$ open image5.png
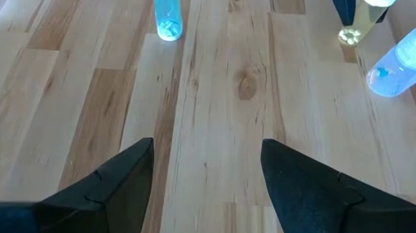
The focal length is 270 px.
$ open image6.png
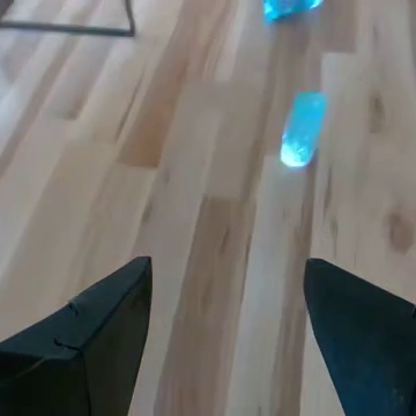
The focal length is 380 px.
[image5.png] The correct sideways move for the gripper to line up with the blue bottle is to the right.
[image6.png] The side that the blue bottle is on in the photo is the right.
